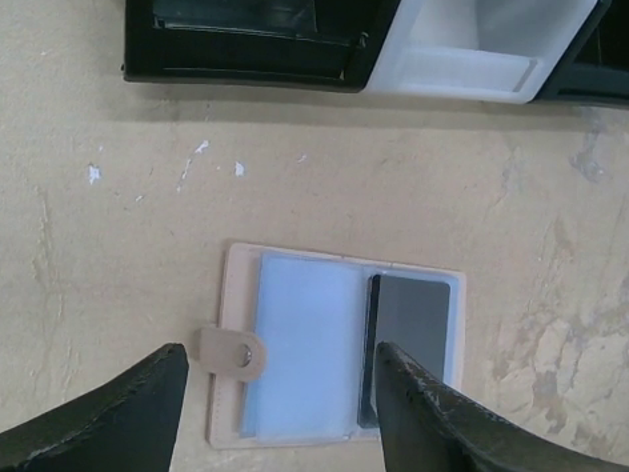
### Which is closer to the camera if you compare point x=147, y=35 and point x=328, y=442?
Point x=147, y=35.

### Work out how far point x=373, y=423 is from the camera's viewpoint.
28.7 cm.

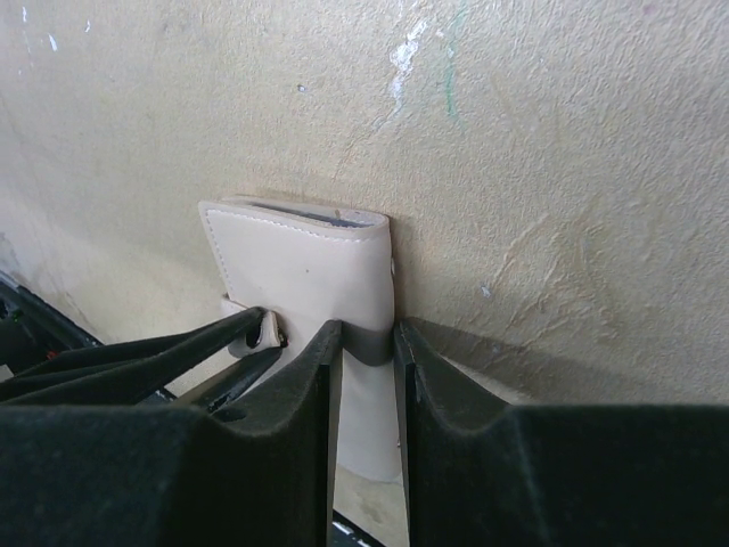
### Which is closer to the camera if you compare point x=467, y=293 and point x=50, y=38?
Point x=467, y=293.

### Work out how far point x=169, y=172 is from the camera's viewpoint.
19.4 cm.

